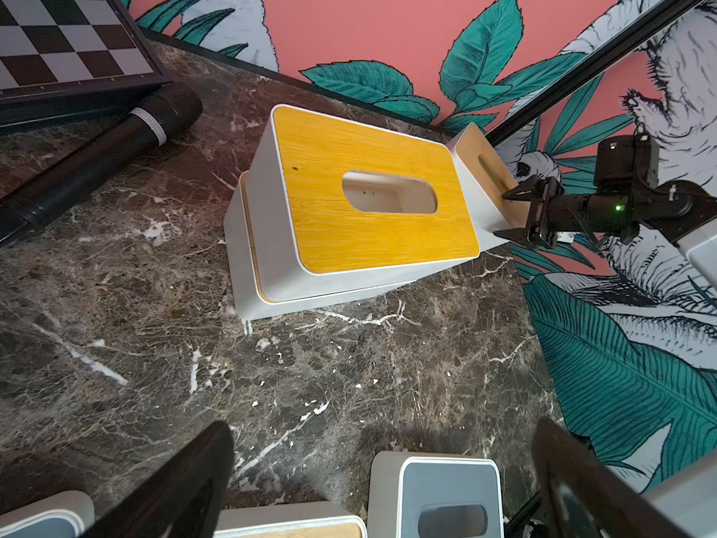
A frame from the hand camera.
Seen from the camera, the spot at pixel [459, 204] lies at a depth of 32 cm.
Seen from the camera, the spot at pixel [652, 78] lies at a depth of 55 cm.
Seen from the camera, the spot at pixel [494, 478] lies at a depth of 42 cm.
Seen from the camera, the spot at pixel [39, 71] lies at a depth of 30 cm.
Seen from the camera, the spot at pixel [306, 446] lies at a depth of 36 cm.
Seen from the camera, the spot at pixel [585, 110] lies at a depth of 65 cm.
